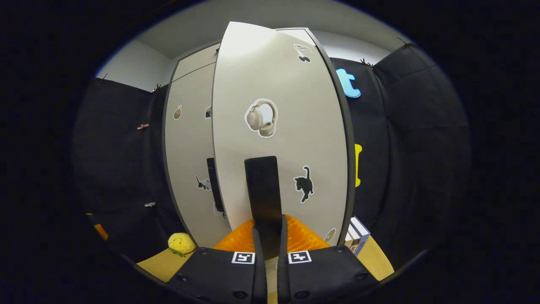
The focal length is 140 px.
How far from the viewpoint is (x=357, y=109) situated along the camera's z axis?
0.698 meters

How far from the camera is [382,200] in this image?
2.319ft

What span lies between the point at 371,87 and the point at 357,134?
462 mm

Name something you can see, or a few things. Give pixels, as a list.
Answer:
- yellow plush toy (181,244)

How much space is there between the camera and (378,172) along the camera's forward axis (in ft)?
2.316

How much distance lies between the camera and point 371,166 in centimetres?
71.4

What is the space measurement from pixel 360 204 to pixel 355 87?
36.37 inches

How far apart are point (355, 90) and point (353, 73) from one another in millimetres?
198

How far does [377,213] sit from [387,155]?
0.520 metres

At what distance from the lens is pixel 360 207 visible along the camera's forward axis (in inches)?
29.01

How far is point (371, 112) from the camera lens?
2.241 feet

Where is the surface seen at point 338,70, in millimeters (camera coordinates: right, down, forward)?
(476, -674, 682)

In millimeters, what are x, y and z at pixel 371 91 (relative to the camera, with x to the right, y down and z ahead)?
(715, -513, 668)

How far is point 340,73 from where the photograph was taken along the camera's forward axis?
68.1cm

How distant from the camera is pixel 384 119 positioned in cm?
66.8
